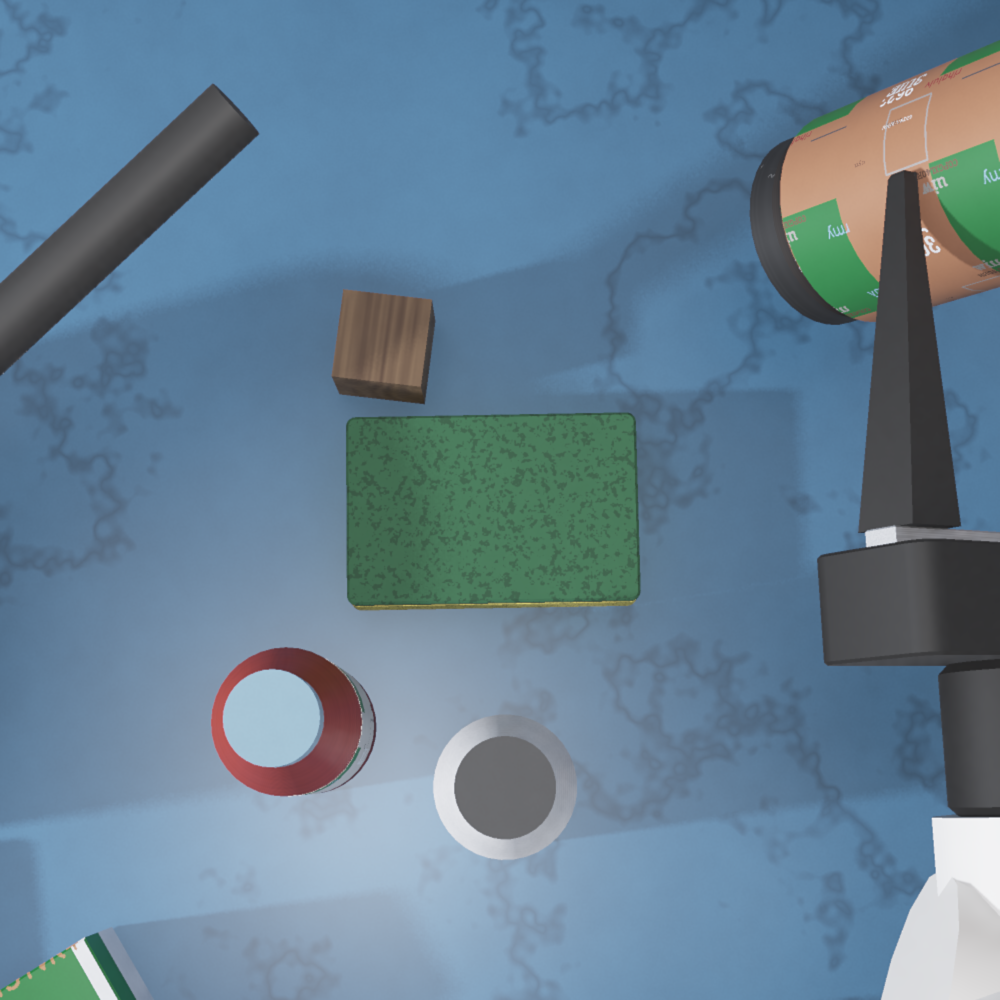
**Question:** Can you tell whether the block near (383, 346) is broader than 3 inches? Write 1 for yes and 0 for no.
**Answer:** 0

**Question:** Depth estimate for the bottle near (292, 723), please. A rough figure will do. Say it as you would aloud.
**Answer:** Twenty-three inches.

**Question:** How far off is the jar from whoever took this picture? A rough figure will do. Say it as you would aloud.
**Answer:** Twenty-four inches.

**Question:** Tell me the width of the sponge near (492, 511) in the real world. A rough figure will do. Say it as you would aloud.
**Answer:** Three inches.

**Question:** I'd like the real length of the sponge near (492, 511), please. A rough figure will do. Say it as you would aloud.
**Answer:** Four inches.

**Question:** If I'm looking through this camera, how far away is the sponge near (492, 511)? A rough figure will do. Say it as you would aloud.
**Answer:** Twenty-seven inches.

